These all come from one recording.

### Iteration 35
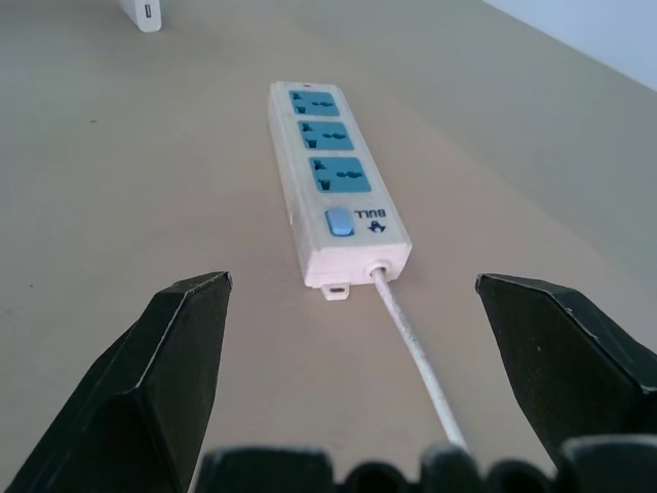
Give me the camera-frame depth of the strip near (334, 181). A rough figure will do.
230 mm

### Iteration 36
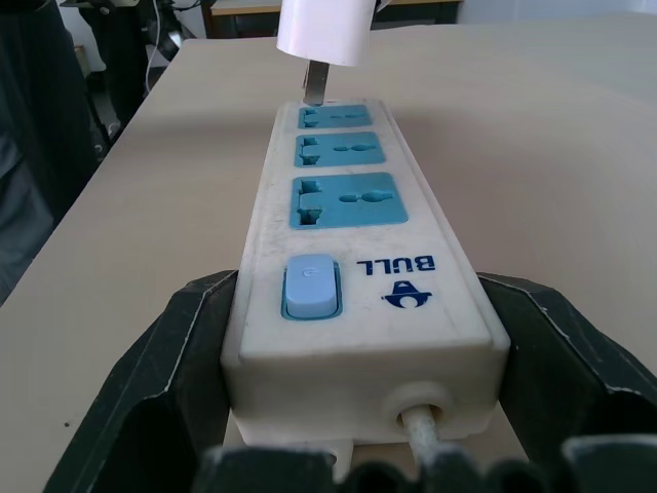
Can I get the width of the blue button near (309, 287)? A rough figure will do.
12 mm

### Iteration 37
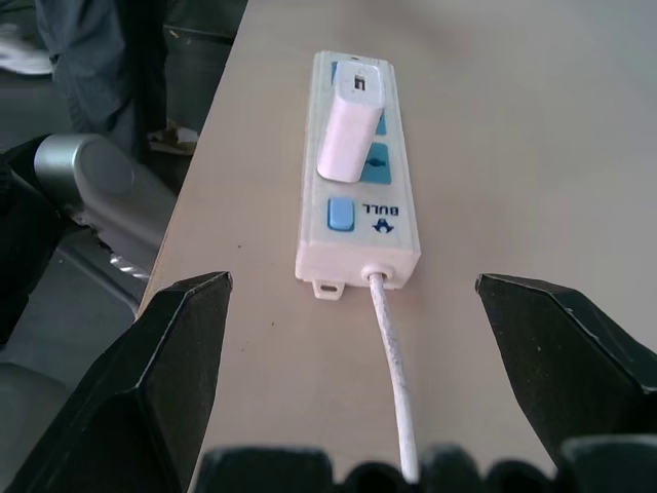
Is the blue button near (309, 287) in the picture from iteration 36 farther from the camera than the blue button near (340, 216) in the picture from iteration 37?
no
